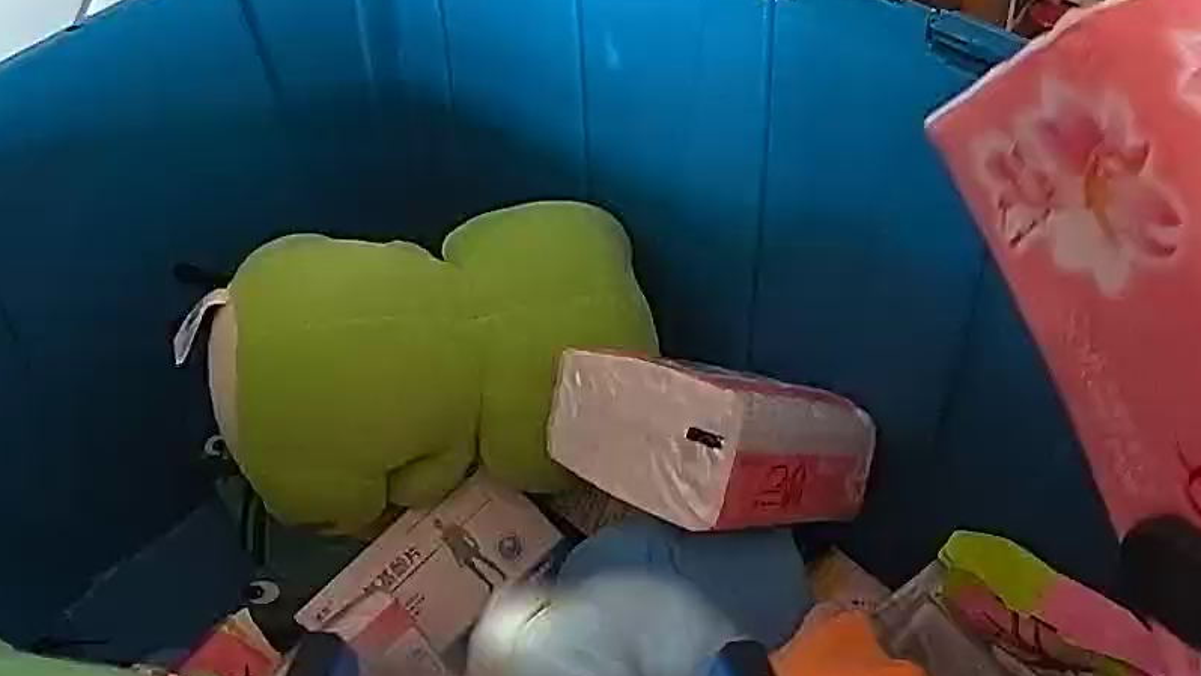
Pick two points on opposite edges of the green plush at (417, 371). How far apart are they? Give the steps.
Real span ≈ 18.6 cm
Edge pixels: (212, 399), (655, 339)
Span in pixels = √((655 − 212)² + (399 − 339)²) = 447 px
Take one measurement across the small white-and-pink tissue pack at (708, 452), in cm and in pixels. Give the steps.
Real span ≈ 5.6 cm
Edge pixels: (694, 530), (723, 371)
Span in pixels = √((723 − 694)² + (530 − 371)²) = 162 px
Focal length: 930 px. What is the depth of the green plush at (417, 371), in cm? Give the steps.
Distance = focal length × real span / span in pixels = 930 × 18.6 / 447 = 38.7 cm
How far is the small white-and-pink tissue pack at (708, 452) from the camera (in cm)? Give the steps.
Distance = focal length × real span / span in pixels = 930 × 5.6 / 162 = 32.1 cm
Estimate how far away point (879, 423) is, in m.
0.364
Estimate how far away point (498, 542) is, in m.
0.417
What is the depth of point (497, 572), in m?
0.414
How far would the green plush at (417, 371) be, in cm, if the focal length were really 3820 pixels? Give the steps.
Distance = focal length × real span / span in pixels = 3820 × 18.6 / 447 = 159.0 cm
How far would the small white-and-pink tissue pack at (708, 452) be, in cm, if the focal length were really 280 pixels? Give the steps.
Distance = focal length × real span / span in pixels = 280 × 5.6 / 162 = 9.7 cm
